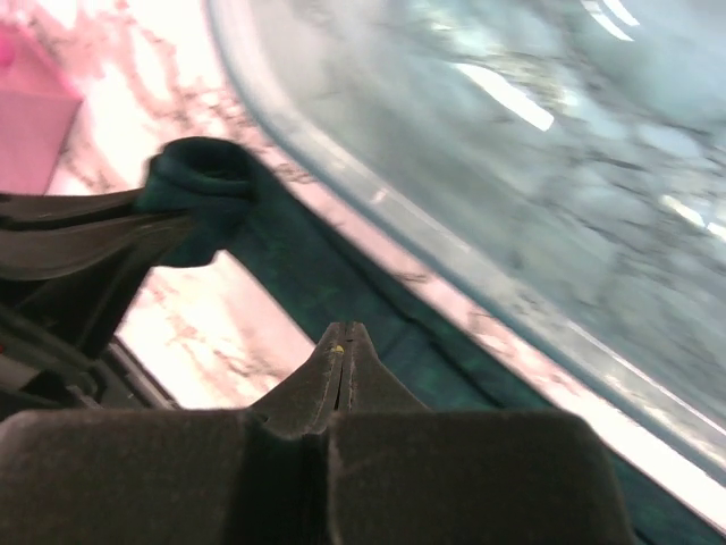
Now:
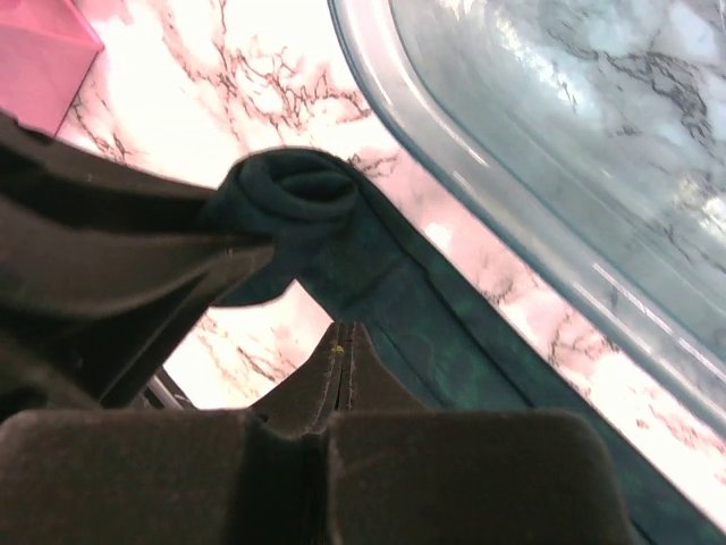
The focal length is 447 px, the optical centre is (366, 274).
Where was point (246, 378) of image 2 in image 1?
[225, 378]
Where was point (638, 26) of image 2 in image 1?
[495, 31]
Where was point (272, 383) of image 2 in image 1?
[249, 380]
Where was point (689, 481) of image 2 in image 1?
[605, 430]
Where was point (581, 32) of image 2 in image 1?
[449, 41]
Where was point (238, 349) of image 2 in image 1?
[216, 351]
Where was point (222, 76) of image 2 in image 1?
[178, 112]
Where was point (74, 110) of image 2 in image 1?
[63, 156]
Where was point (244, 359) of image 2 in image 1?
[221, 360]
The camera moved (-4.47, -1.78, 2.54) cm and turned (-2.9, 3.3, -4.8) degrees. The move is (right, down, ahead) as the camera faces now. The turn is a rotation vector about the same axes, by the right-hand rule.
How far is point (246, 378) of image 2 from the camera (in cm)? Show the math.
Same point in image 1: (225, 378)
Lens distortion: small
Corrected for the turn = (225, 378) rotated by (2.9, -3.3, 4.8) degrees = (190, 343)
Disparity in x = 190 - 246 = -56 px
Pixels from centre = 190 - 366 = -176 px
Depth = (focal length * move right - pixels from centre * move ahead) / disparity = (447 * (-4.47) - (-176) * 2.54) / (-56) = (-1998.09 - (-447.04)) / (-56) = -1551.05 / (-56) = 27.7 cm
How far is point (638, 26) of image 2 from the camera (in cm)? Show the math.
Same point in image 1: (495, 31)
Lens distortion: small
Corrected for the turn = (495, 31) rotated by (2.9, -3.3, 4.8) degrees = (492, 16)
Disparity in x = 492 - 638 = -146 px
Pixels from centre = 492 - 366 = 126 px
Depth = (focal length * move right - pixels from centre * move ahead) / disparity = (447 * (-4.47) - 126 * 2.54) / (-146) = (-1998.09 - 320.04) / (-146) = -2318.13 / (-146) = 15.9 cm
